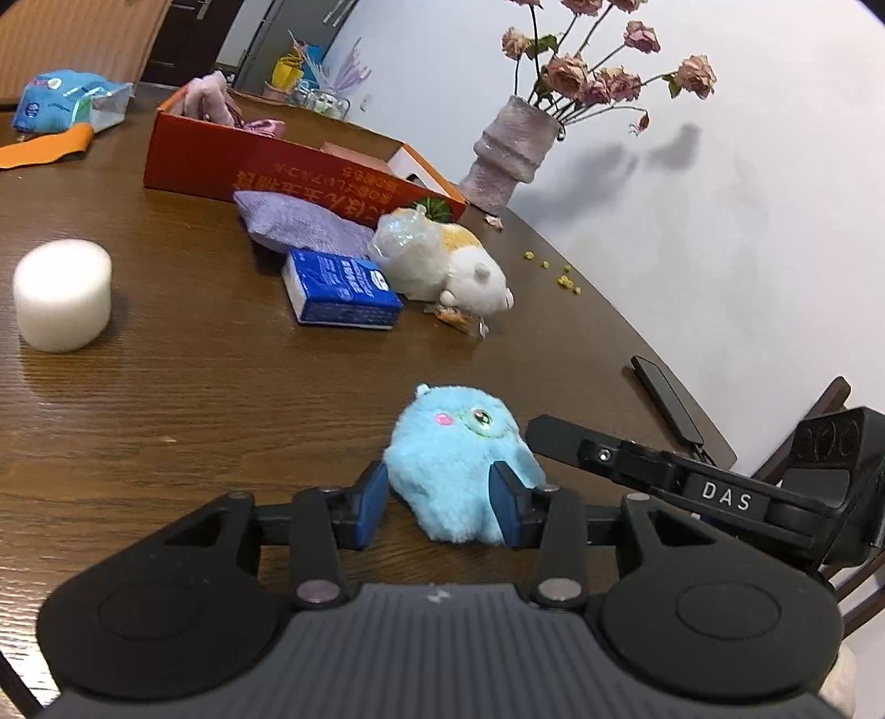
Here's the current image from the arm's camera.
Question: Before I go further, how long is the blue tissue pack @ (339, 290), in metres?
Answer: I make the blue tissue pack @ (339, 290) about 0.076 metres.

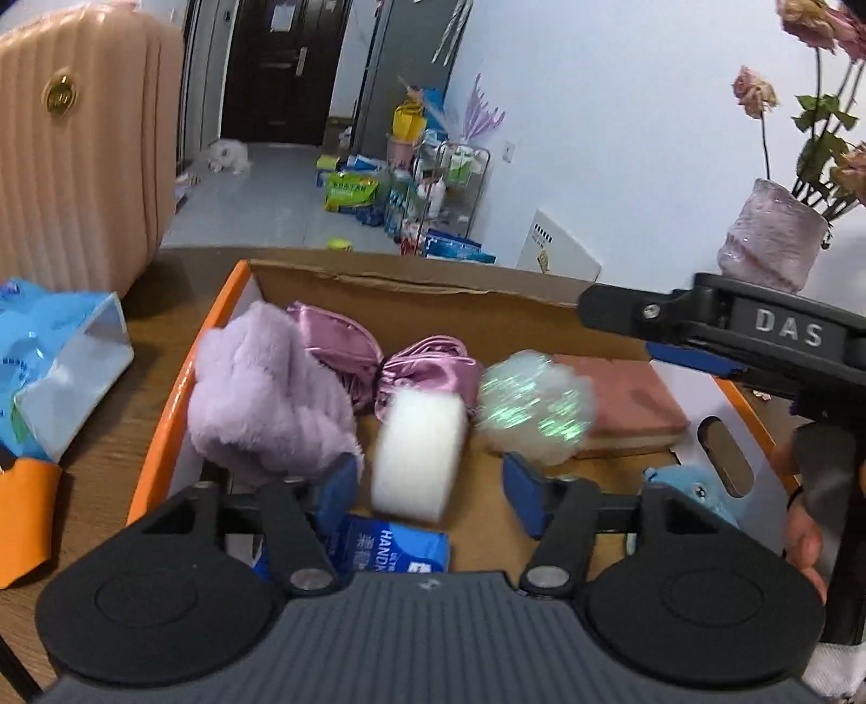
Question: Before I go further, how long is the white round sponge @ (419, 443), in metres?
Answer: I make the white round sponge @ (419, 443) about 0.056 metres.

